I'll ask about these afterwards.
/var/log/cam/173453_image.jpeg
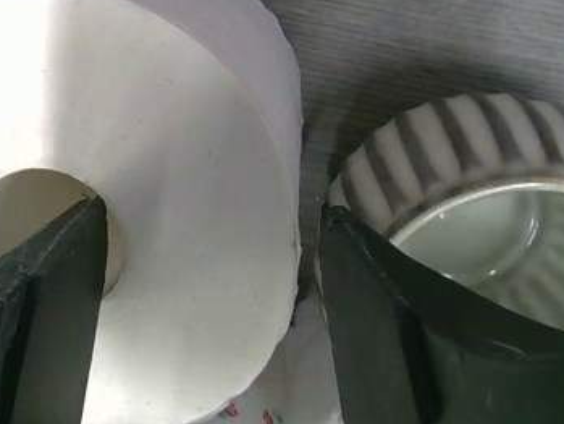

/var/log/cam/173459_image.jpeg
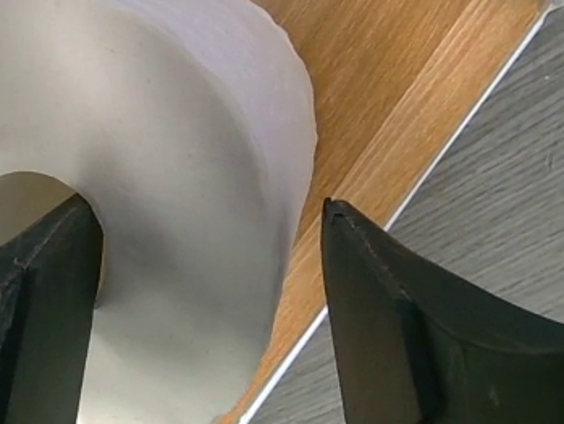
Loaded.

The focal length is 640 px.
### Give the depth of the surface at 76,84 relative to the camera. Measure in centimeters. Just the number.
11.9

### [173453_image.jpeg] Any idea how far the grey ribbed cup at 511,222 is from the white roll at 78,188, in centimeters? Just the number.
16.2

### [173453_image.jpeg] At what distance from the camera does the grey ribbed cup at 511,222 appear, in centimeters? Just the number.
23.5

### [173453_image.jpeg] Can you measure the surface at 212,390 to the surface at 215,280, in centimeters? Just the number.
3.0

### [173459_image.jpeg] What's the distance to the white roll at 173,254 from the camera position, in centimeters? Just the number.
13.1

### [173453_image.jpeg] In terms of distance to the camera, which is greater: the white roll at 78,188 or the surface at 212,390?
surface at 212,390

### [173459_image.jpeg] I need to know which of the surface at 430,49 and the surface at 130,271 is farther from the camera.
surface at 430,49

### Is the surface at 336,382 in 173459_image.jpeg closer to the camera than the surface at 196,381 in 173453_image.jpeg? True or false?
false

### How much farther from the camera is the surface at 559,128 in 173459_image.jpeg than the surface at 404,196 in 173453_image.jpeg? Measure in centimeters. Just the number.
4.4

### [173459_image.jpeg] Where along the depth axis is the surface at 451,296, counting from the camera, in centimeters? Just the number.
9.5

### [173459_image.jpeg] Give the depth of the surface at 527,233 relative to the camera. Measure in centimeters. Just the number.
21.4

